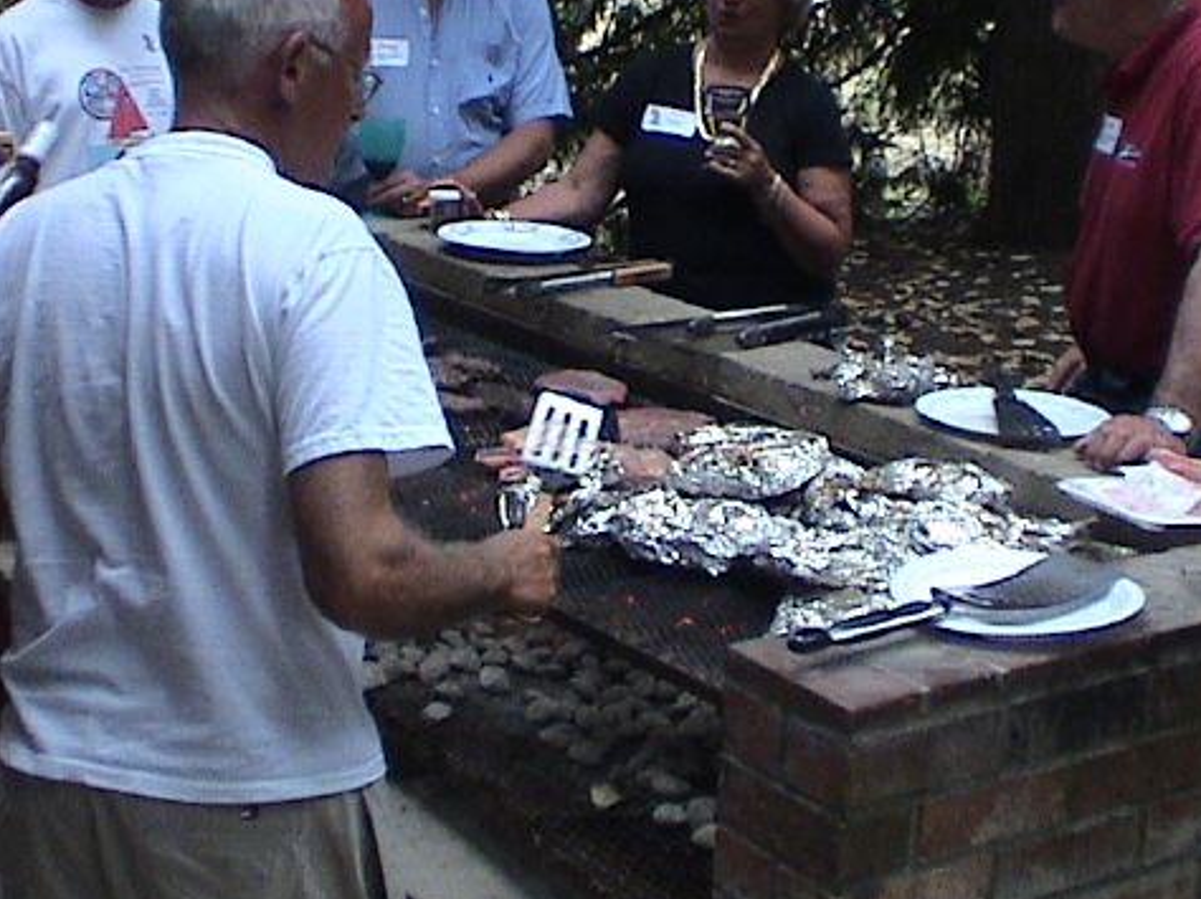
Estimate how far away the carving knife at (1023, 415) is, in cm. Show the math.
Edge pixels: (991, 382), (1057, 447)
Real span across the view ≈ 13.1 cm
Span in pixels = √((1057 - 991)² + (447 - 382)²) = 93 px
Focal length ≈ 2160 px
Depth = focal length × real span / span in pixels = 2160 × 13.1 / 93 = 304.3 cm
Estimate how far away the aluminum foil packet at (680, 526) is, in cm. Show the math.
Edge pixels: (577, 506), (779, 546)
Real span across the view ≈ 27.2 cm
Span in pixels = √((779 - 577)² + (546 - 506)²) = 206 px
Depth = focal length × real span / span in pixels = 2160 × 27.2 / 206 = 285.2 cm
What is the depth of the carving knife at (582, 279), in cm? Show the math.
Edge pixels: (515, 284), (671, 270)
Real span across the view ≈ 29.3 cm
Span in pixels = √((671 - 515)² + (284 - 270)²) = 157 px
Depth = focal length × real span / span in pixels = 2160 × 29.3 / 157 = 403.1 cm
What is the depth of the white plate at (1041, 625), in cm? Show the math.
Edge pixels: (894, 574), (1136, 614)
Real span across the view ≈ 27.2 cm
Span in pixels = √((1136 - 894)² + (614 - 574)²) = 245 px
Depth = focal length × real span / span in pixels = 2160 × 27.2 / 245 = 239.8 cm
